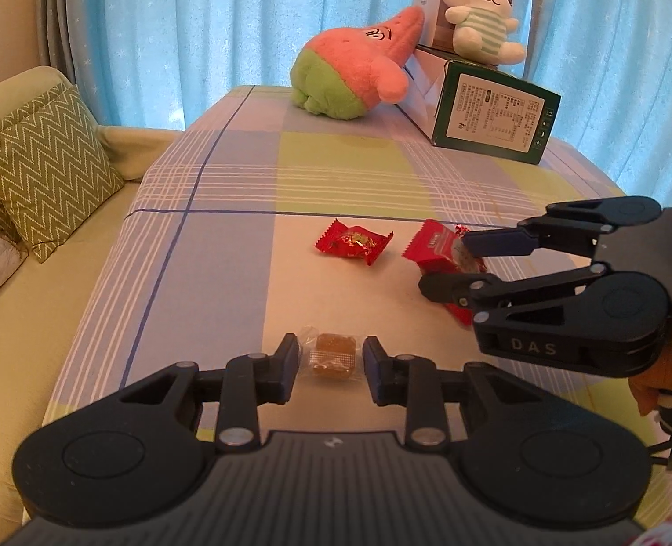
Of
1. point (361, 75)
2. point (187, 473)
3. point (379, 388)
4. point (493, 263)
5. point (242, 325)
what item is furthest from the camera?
point (361, 75)

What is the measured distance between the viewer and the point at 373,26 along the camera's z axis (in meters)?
0.42

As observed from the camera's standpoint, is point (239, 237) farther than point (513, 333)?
Yes

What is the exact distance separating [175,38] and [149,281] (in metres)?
0.91

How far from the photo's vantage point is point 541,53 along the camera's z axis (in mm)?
561

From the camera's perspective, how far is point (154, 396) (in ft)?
0.26

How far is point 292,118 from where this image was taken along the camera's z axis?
0.42 meters

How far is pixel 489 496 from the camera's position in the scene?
0.138ft

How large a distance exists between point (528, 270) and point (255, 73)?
2.567 ft

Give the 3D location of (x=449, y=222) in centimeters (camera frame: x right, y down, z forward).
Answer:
(10.4, -4.6, 28.7)

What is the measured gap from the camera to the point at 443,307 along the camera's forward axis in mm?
214

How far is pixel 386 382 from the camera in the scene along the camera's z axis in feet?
0.33

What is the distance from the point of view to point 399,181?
326 mm

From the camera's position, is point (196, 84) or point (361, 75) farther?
point (196, 84)

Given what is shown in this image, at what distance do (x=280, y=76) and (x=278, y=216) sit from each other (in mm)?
634

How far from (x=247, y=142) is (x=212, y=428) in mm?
319

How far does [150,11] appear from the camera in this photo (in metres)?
0.63

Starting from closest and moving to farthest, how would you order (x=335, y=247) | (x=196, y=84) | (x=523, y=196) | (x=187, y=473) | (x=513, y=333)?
(x=187, y=473) → (x=513, y=333) → (x=335, y=247) → (x=523, y=196) → (x=196, y=84)

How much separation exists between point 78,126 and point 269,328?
0.92 m

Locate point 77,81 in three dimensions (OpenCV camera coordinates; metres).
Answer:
(-0.924, -0.678, 0.744)

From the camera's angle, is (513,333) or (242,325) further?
(242,325)

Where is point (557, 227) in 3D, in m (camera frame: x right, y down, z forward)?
(0.138, -0.027, 0.170)

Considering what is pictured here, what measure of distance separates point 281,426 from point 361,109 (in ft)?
1.35
